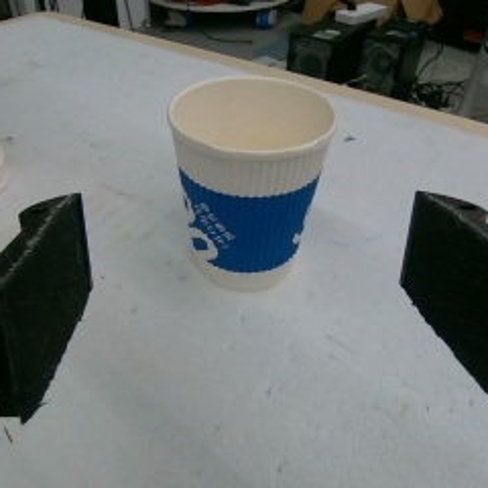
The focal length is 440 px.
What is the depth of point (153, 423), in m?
0.18
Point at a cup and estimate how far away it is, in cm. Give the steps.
Position in the image: (251, 123)
Edges: (252, 78), (252, 289)
Size in pixels = 289 - 78 = 211 px
True size ~ 11.2 cm
Distance = focal length * true size / size in pixels = 440 * 11.2 / 211 = 23.4 cm
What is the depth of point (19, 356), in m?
0.07
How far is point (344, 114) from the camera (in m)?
0.40
